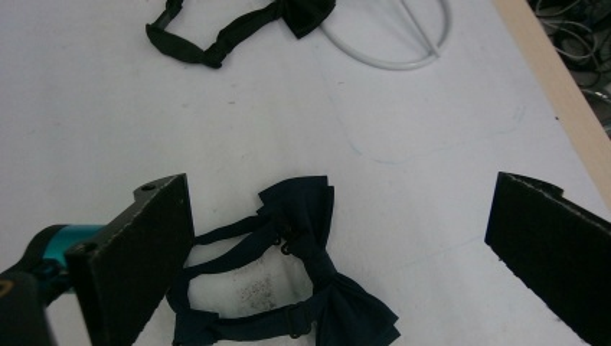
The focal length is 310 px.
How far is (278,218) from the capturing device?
19.6 centimetres

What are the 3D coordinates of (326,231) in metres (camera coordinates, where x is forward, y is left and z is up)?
(0.197, -0.013, -0.037)

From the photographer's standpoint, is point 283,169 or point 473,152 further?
point 473,152

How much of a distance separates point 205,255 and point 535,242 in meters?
0.17

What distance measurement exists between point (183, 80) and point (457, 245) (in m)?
0.23

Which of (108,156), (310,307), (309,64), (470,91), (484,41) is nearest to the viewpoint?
(310,307)

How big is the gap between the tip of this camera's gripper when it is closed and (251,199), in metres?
0.11

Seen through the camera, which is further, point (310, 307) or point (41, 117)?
point (41, 117)

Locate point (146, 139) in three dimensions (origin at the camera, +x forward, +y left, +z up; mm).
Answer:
(212, 108, 23)

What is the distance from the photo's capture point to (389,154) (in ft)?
0.79

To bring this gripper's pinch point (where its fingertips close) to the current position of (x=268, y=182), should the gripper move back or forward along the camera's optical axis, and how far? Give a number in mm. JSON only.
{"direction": "forward", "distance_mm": 106}

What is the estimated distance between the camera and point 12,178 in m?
0.19

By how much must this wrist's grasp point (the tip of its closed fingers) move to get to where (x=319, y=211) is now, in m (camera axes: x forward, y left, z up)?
(0.091, 0.000, -0.019)

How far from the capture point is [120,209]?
0.20 metres

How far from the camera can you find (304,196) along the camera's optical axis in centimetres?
20.6

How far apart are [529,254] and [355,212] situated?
14.6cm

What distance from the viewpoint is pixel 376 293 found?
0.21 m

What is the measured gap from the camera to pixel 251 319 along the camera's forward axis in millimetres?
172

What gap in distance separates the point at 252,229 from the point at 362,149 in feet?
0.34

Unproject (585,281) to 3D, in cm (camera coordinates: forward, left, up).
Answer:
(6.6, -5.9, -2.3)

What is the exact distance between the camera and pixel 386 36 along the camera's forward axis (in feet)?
0.91

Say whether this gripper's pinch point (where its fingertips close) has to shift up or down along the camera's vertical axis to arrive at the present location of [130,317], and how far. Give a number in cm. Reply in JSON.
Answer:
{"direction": "down", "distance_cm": 2.2}

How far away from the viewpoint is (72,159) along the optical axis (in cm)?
20.0

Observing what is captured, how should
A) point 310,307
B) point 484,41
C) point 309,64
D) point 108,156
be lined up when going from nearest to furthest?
1. point 310,307
2. point 108,156
3. point 309,64
4. point 484,41

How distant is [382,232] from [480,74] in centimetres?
18.0

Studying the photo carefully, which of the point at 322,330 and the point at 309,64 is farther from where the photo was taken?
the point at 309,64

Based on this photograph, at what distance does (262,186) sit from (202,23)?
0.467ft
